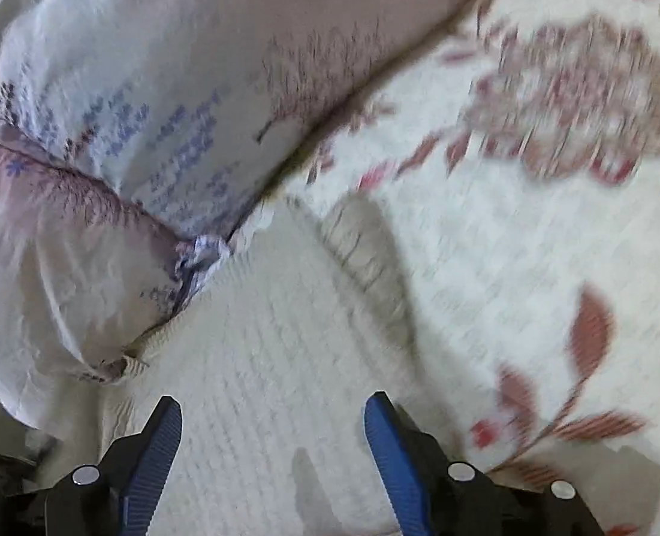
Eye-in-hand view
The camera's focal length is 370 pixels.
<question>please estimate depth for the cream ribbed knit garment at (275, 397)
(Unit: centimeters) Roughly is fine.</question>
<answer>22</answer>
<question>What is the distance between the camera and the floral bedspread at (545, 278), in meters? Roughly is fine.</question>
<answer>0.13</answer>
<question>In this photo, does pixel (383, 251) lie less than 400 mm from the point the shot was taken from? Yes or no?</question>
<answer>yes</answer>
